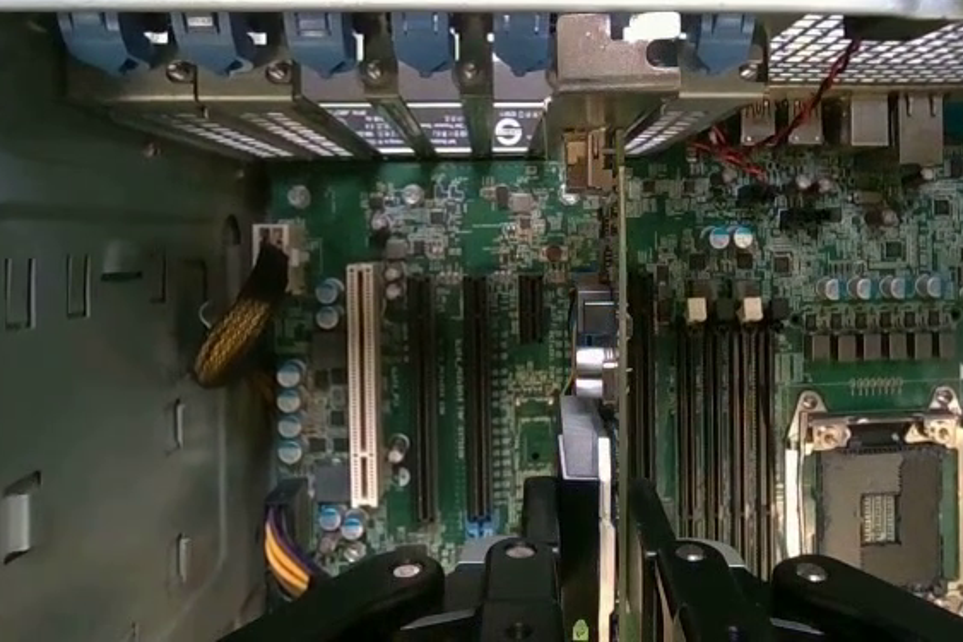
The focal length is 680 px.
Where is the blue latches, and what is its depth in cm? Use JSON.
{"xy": [313, 38], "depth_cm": 13.1}
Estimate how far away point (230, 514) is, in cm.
22.3
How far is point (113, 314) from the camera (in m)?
0.159
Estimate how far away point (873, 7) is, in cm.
10.9
